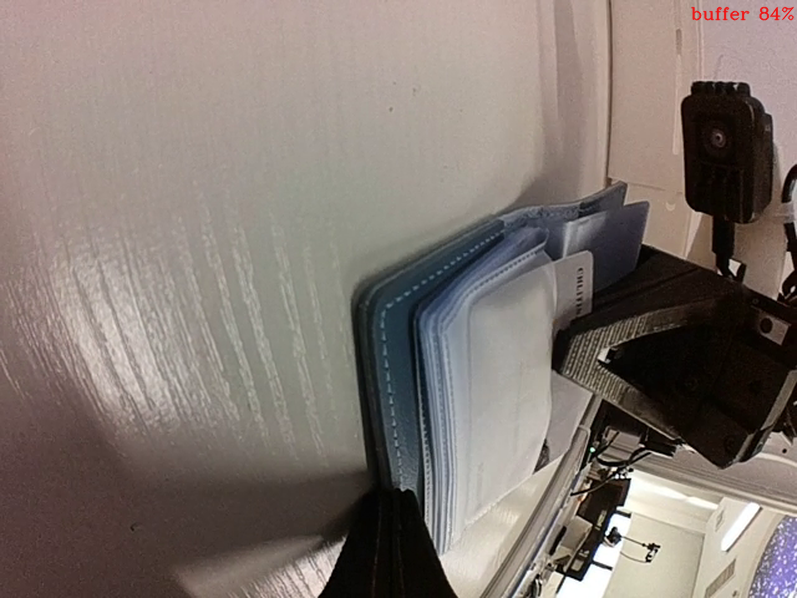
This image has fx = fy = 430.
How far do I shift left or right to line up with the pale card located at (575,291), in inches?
Right: 2.4 in.
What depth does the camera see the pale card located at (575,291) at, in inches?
5.0 in.
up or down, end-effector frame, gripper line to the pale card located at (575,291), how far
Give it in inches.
Up: 1.3 in.
